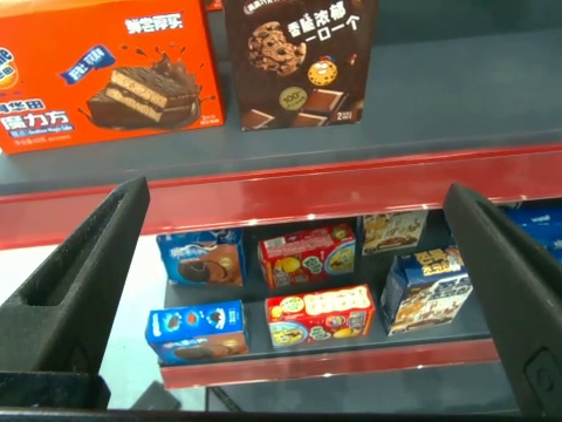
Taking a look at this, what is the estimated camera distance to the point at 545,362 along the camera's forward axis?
81 mm

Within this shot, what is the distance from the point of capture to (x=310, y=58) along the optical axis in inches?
6.41

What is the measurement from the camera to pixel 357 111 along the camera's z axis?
0.189 meters

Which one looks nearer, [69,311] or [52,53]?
[69,311]

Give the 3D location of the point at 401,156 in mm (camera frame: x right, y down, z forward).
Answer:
(57, -26, 185)

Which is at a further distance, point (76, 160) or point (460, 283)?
point (460, 283)

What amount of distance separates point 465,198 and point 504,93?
129mm

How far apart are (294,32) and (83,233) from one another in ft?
0.362

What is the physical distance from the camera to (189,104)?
0.183m

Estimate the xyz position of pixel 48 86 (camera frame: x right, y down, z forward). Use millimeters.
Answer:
(-103, -55, 167)

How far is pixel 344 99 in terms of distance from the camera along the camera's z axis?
0.596ft

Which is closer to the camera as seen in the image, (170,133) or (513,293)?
(513,293)

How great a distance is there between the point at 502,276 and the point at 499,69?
6.87 inches

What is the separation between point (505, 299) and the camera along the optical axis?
0.310 feet

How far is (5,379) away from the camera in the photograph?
61 millimetres

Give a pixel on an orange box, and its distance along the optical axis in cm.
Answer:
(67, 70), 16.3 cm

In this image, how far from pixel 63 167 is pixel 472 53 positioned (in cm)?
23.7

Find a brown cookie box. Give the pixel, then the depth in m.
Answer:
(300, 59), 0.163 m

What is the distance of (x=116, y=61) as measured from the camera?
162 millimetres
